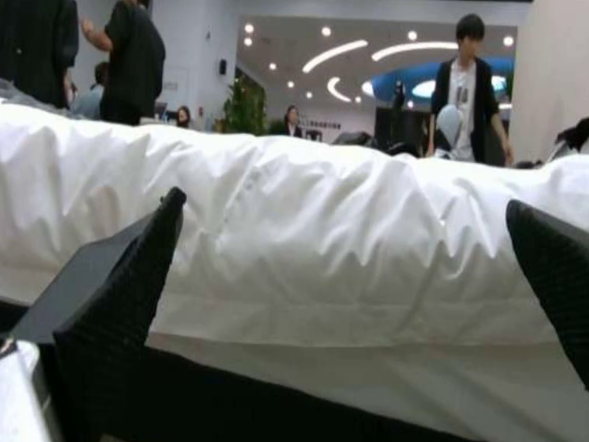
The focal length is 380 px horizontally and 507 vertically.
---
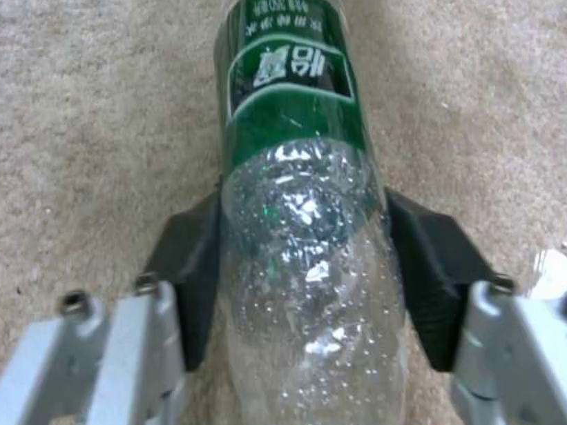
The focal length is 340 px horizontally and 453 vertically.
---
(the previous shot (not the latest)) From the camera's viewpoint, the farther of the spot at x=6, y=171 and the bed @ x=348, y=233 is the spot at x=6, y=171.
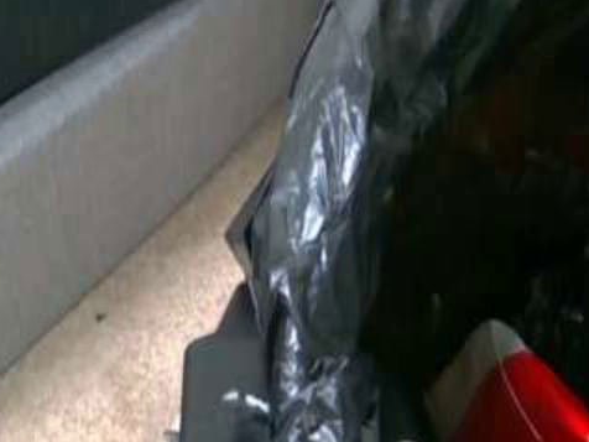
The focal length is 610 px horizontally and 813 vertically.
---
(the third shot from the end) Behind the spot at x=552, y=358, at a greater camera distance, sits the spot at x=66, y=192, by 172 mm.
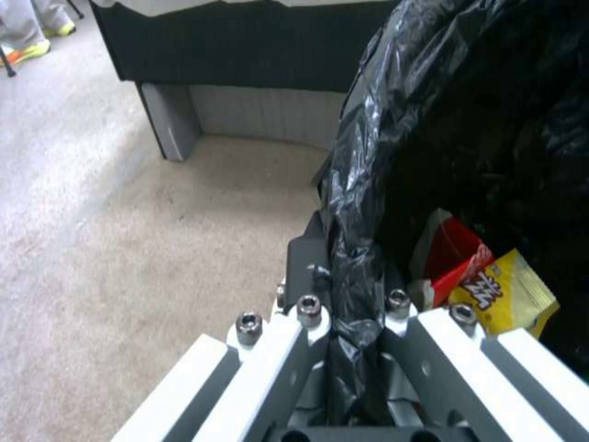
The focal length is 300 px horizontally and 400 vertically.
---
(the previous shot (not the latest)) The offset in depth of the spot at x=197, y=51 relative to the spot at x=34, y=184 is 107 mm.
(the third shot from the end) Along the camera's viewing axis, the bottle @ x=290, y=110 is 106 mm out.
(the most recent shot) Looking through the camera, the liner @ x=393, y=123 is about 103 mm away.
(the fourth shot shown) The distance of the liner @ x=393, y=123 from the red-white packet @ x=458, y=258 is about 141 mm.
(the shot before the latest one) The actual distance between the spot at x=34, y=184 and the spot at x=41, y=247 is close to 56 mm.
